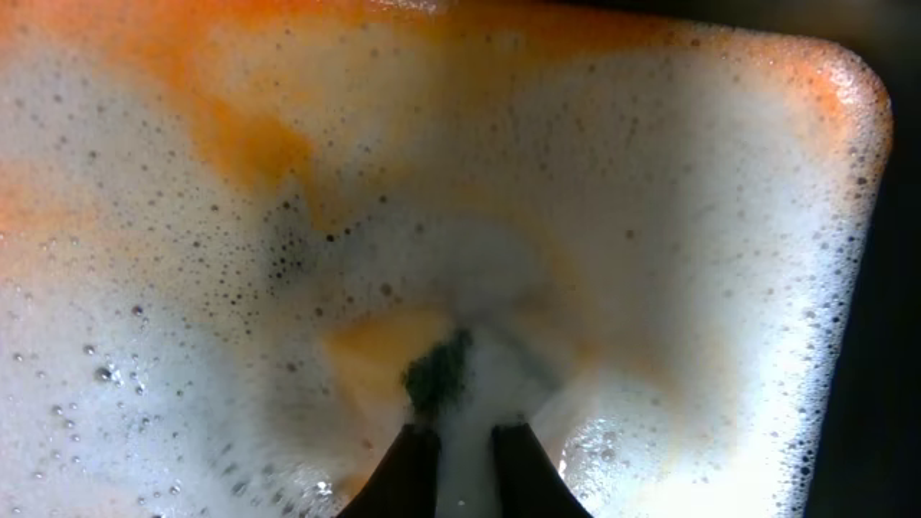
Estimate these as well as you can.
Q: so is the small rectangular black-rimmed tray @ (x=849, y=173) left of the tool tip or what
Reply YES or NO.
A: NO
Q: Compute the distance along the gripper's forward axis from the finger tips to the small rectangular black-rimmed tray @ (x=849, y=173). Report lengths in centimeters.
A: 1.3 centimeters in the pointing direction.
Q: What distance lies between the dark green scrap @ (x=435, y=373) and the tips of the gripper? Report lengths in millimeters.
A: Around 16 millimeters to the dark green scrap @ (x=435, y=373).
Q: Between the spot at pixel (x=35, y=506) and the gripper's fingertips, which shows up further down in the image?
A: The spot at pixel (x=35, y=506) is further down in the image.
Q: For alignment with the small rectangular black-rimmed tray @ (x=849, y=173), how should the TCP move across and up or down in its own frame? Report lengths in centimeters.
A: The alignment correction needed for the small rectangular black-rimmed tray @ (x=849, y=173) in the end effector's frame is 7.2 centimeters to the right and 4.9 centimeters up.
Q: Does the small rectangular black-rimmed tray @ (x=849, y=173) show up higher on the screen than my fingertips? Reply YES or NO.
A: YES.
